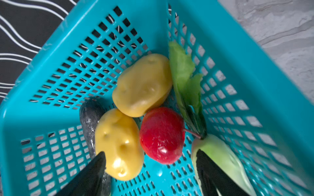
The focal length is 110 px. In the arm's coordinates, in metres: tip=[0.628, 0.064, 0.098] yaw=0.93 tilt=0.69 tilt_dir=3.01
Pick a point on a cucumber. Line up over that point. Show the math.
Cucumber: at (90, 115)
Where the gripper would land: (157, 149)
Offset right in the picture: about -0.116 m
Offset up in the picture: about 0.030 m
Picture right, in the arm's axes = (cos(yaw), sin(yaw)) = (cos(0.93), sin(0.93)) = (0.598, 0.802)
Picture up, in the arm's axes = (-sin(yaw), cos(yaw)) = (-0.802, 0.598)
Move = offset right * picture right + offset up * picture up = -0.116 * (0.598, 0.802) + 0.030 * (-0.802, 0.598) = (-0.093, -0.075) m
Target = tip + move = (0.628, 0.064) + (-0.093, -0.075) = (0.535, -0.011) m
Distance to move = sqrt((-0.093)^2 + (-0.075)^2) = 0.119 m
Already lined up (within 0.02 m)? 0.119 >= 0.02, so no
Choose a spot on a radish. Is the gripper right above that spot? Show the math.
Radish: at (221, 151)
Where the gripper would land: (157, 149)
Offset right in the picture: about 0.059 m
Offset up in the picture: about 0.001 m
Picture right, in the arm's axes = (cos(yaw), sin(yaw)) = (cos(0.93), sin(0.93)) = (0.598, 0.802)
Picture up, in the arm's axes = (-sin(yaw), cos(yaw)) = (-0.802, 0.598)
Move = offset right * picture right + offset up * picture up = 0.059 * (0.598, 0.802) + 0.001 * (-0.802, 0.598) = (0.034, 0.048) m
Target = tip + move = (0.628, 0.064) + (0.034, 0.048) = (0.662, 0.112) m
Distance to move = sqrt(0.034^2 + 0.048^2) = 0.059 m
Lined up (within 0.02 m)? 0.059 >= 0.02, so no
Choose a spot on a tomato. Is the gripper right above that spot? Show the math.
Tomato: at (161, 135)
Where the gripper would land: (157, 149)
Offset right in the picture: about 0.004 m
Offset up in the picture: about 0.013 m
Picture right, in the arm's axes = (cos(yaw), sin(yaw)) = (cos(0.93), sin(0.93)) = (0.598, 0.802)
Picture up, in the arm's axes = (-sin(yaw), cos(yaw)) = (-0.802, 0.598)
Move = offset right * picture right + offset up * picture up = 0.004 * (0.598, 0.802) + 0.013 * (-0.802, 0.598) = (-0.008, 0.011) m
Target = tip + move = (0.628, 0.064) + (-0.008, 0.011) = (0.620, 0.075) m
Distance to move = sqrt((-0.008)^2 + 0.011^2) = 0.014 m
Lined up (within 0.02 m)? 0.014 < 0.02, so yes
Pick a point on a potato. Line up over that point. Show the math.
Potato: at (119, 142)
Where the gripper would land: (157, 149)
Offset right in the picture: about -0.054 m
Offset up in the picture: about -0.001 m
Picture right, in the arm's axes = (cos(yaw), sin(yaw)) = (cos(0.93), sin(0.93)) = (0.598, 0.802)
Picture up, in the arm's axes = (-sin(yaw), cos(yaw)) = (-0.802, 0.598)
Move = offset right * picture right + offset up * picture up = -0.054 * (0.598, 0.802) + (-0.001) * (-0.802, 0.598) = (-0.031, -0.044) m
Target = tip + move = (0.628, 0.064) + (-0.031, -0.044) = (0.597, 0.020) m
Distance to move = sqrt((-0.031)^2 + (-0.044)^2) = 0.054 m
Already lined up (within 0.02 m)? 0.054 >= 0.02, so no
